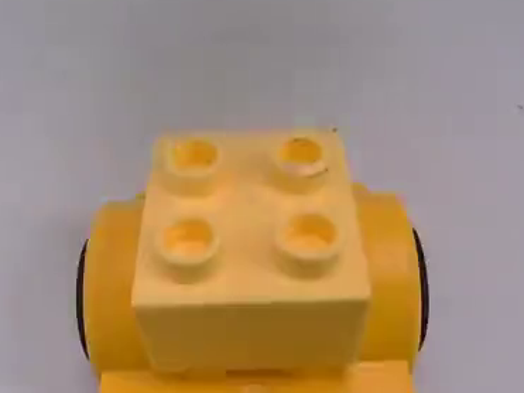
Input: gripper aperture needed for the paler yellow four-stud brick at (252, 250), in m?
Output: ~0.032 m
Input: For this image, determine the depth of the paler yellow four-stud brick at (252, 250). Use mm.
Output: ~78 mm
